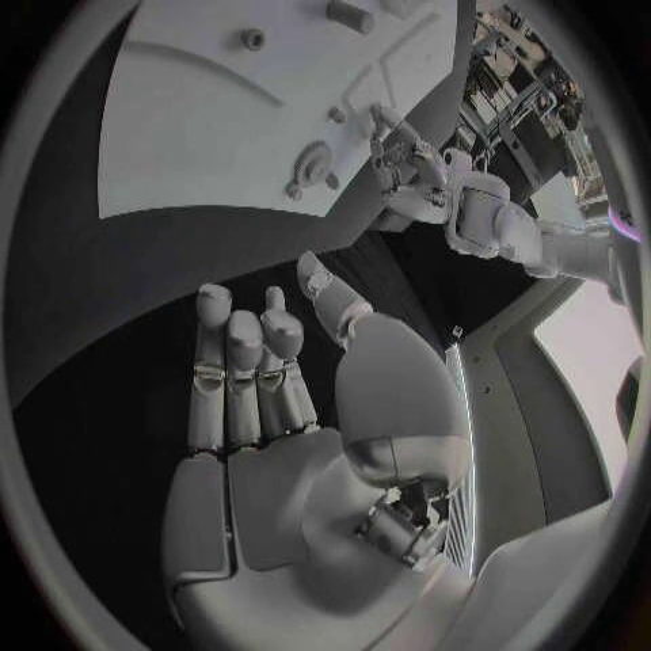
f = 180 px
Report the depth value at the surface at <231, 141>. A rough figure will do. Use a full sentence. The camera is separated from the surface at <231, 141> by 12cm.
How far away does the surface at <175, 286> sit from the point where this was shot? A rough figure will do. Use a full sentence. The picture puts the surface at <175, 286> at a depth of 21cm.
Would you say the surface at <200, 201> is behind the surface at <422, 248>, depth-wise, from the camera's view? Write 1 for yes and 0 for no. 0
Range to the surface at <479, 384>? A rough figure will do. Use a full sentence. The camera is separated from the surface at <479, 384> by 225cm.
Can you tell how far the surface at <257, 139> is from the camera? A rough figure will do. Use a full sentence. The depth of the surface at <257, 139> is 14cm.
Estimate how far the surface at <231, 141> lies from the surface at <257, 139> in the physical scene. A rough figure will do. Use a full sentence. The distance separating the surface at <257, 139> and the surface at <231, 141> is roughly 3cm.
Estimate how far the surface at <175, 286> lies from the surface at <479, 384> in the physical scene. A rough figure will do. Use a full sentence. As the crow flies, the surface at <479, 384> to the surface at <175, 286> is 355cm.
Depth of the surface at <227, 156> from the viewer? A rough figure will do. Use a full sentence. The distance from the camera to the surface at <227, 156> is 13cm.
